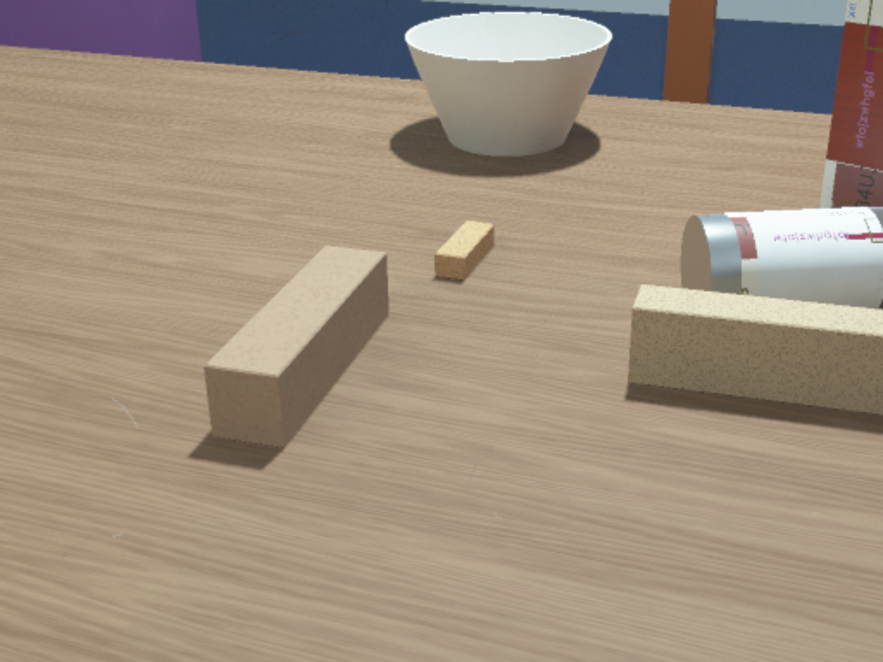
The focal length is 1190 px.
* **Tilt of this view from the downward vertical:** 63 degrees
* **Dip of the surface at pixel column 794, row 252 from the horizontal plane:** 52 degrees
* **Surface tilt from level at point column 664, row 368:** 90 degrees
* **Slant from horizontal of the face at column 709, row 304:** 0 degrees
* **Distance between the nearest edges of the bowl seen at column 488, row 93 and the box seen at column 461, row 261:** 144 mm
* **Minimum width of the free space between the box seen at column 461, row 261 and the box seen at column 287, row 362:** 53 mm
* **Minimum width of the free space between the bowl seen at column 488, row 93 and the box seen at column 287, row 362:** 236 mm
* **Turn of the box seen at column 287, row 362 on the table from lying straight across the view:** 73 degrees
